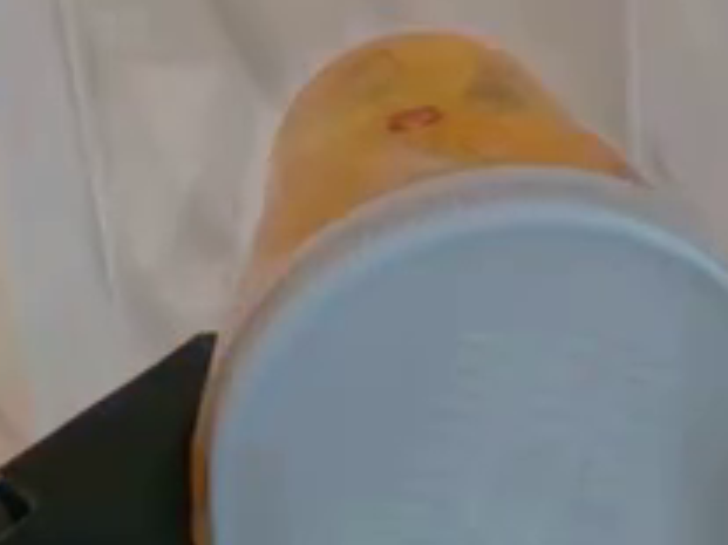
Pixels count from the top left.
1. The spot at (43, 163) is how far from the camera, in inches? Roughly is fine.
9 in.
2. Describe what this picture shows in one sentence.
A blurry close-up shows an orange-yellow bottle with a large round white cap facing the camera, against pale, wrinkled material, with a black gripper part at the lower left.
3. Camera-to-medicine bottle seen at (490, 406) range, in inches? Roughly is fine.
3 in.
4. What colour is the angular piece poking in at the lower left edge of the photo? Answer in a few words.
Black
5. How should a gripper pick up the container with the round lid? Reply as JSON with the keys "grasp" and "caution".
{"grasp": "close the jaws around the sides of the body", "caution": "use gentle force and avoid twisting or pulling the lid"}
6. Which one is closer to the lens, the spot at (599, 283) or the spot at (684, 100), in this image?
The spot at (599, 283).
